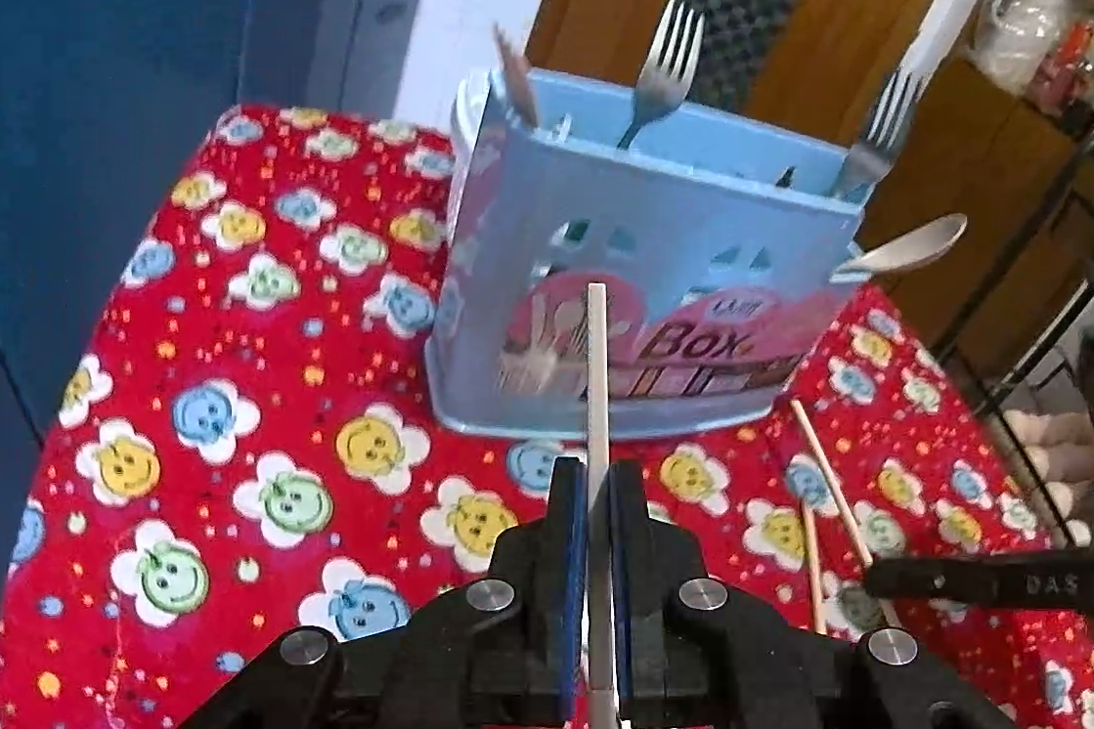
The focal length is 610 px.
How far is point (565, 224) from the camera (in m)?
0.20
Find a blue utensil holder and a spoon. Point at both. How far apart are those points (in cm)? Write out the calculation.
Blue utensil holder: pixel (715, 265), depth ≈ 22.0 cm
Spoon: pixel (933, 238), depth ≈ 26.1 cm
Offset in the image plane ≈ 12.1 cm
Depth offset = 26.1 − 22.0 = 4.1 cm
Total distance = √(offset in the image plane² + depth offset²) = √(12.1² + 4.1²) = 12.8 cm
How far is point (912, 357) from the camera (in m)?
0.45
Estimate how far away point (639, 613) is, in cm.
8.0
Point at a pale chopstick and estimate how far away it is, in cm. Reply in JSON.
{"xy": [797, 407], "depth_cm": 34.7}
